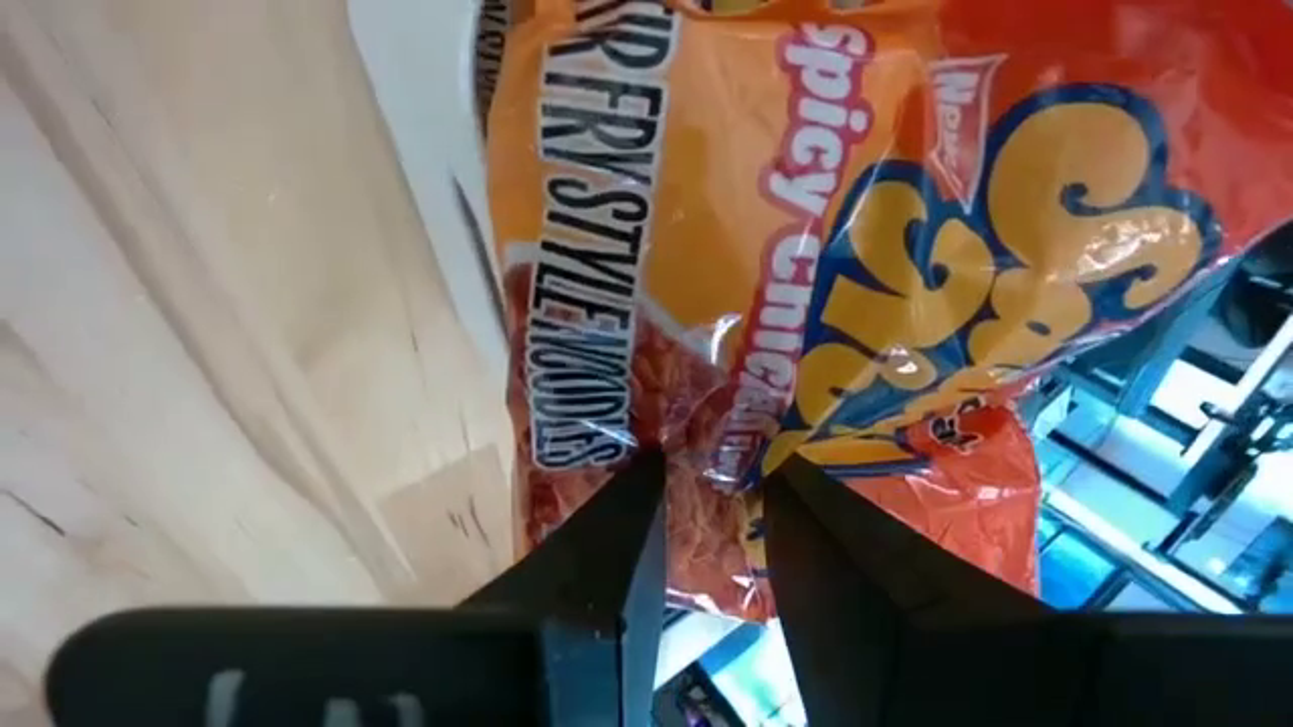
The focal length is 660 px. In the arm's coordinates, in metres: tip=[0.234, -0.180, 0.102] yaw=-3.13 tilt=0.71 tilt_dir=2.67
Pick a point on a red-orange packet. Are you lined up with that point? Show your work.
Red-orange packet: pixel (869, 243)
Spot straight below the gripper: (464, 242)
Error right in the image ~ 0.012 m
Error up in the image ~ 0.044 m
Image right, in the arm's axes = (cos(yaw), sin(yaw)) = (cos(-3.13), sin(-3.13)) = (-1.000, -0.012)
Image up, in the arm's axes = (-sin(yaw), cos(yaw)) = (0.012, -1.000)
Move = error right * image right + error up * image up = 0.012 * (-1.000, -0.012) + 0.044 * (0.012, -1.000) = (-0.011, -0.044) m
Target = tip + move = (0.234, -0.180) + (-0.011, -0.044) = (0.223, -0.224) m
Length of the move = sqrt((-0.011)**2 + (-0.044)**2) = 0.045 m
Lined up (within 0.02 m)? 0.045 >= 0.02, so no
